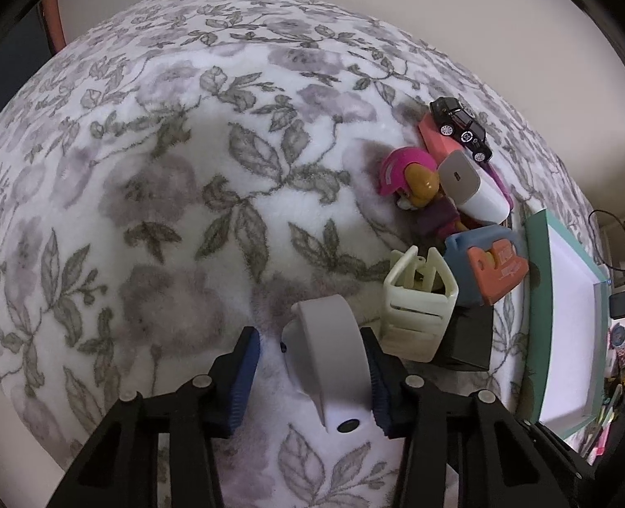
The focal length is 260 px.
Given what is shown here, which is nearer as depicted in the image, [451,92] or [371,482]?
[371,482]

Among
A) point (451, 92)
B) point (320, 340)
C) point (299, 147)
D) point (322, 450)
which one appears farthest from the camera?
point (451, 92)

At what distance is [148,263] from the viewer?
11.9cm

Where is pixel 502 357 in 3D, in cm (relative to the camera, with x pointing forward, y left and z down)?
(14.7, -15.2, 7.9)

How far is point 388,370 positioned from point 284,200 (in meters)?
0.11

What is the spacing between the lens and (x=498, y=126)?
0.820 feet

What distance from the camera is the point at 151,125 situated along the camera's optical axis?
0.15 metres

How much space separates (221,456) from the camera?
9.6 centimetres

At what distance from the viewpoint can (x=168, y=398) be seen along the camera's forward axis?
63mm

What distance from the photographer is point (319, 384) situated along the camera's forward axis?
8.0cm

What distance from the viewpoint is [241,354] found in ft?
0.29

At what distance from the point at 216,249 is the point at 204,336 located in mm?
47

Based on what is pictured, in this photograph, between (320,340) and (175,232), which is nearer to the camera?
(320,340)

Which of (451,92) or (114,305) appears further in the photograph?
(451,92)

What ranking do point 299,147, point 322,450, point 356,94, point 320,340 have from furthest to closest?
point 356,94 → point 299,147 → point 322,450 → point 320,340

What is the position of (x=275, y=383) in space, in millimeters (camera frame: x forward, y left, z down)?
(115, 18, 65)

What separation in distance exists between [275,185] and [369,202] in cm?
6.0

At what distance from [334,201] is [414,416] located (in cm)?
12.4

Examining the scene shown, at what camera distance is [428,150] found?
7.44 inches

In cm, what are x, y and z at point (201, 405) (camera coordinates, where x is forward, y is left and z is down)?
(6.1, 3.3, 4.5)

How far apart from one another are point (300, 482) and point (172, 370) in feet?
0.31

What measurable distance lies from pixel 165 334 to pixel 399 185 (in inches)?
6.13

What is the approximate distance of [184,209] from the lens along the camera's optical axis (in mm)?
133
